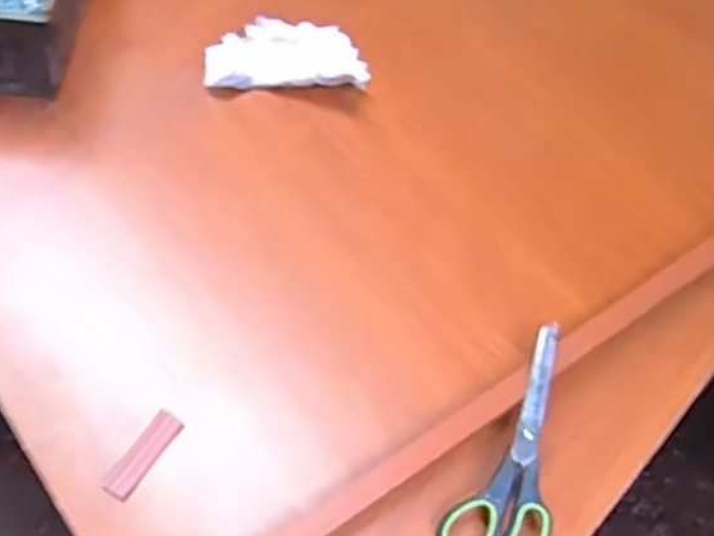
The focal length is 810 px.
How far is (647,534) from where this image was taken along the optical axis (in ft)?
4.277

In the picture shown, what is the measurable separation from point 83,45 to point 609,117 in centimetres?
51.3

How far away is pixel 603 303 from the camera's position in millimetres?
695

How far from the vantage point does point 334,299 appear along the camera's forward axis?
674 mm

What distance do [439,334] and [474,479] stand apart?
116 mm

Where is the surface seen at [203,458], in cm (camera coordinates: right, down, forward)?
(-11.7, 14.3, 59.2)

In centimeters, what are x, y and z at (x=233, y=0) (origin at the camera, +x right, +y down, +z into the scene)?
(-13.5, -28.0, 86.1)

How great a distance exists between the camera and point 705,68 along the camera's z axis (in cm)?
87.7

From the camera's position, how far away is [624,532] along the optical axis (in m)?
1.299

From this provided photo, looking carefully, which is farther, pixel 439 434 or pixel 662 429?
pixel 662 429

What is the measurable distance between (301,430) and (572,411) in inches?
8.74

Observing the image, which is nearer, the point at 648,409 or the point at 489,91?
the point at 648,409

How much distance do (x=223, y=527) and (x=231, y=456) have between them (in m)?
0.054

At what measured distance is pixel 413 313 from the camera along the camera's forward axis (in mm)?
675

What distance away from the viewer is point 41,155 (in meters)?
0.733

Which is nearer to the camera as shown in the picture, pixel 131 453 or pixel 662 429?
pixel 131 453

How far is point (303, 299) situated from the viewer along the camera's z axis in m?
0.670

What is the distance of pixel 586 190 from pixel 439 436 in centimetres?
27.7

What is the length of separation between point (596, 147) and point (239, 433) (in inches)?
16.65

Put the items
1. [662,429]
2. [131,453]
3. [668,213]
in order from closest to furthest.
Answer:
[131,453] → [662,429] → [668,213]

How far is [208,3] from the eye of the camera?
0.854 meters

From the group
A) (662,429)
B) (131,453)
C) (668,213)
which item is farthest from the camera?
(668,213)

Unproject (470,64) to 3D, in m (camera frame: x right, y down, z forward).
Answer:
(0.101, -0.194, 0.826)
